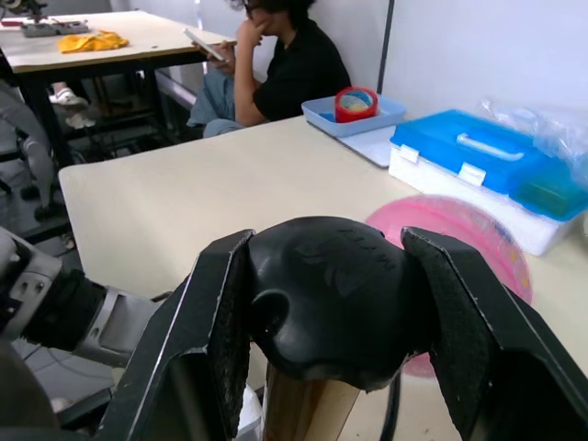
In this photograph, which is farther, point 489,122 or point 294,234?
point 489,122

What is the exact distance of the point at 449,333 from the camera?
0.231 ft

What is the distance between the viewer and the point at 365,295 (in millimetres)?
73

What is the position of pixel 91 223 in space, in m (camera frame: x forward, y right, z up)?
(0.566, -0.328, -0.006)

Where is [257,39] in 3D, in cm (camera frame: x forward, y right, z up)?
(127.1, -13.6, 65.0)

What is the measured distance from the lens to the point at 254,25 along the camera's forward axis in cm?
125.5

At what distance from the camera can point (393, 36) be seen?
98.3 cm

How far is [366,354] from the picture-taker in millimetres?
68

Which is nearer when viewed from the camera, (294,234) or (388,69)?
(294,234)

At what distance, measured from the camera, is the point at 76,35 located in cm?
148.3

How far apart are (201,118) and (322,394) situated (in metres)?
1.518

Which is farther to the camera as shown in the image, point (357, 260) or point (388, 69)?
point (388, 69)

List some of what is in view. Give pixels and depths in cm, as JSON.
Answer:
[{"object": "black handle knob", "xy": [335, 298], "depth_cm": 7.2}]

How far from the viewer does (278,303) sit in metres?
0.073

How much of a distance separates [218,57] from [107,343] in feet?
4.267

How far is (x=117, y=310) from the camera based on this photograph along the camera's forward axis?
304 mm

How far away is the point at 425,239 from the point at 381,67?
3.616 ft

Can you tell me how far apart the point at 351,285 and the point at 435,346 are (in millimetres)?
24
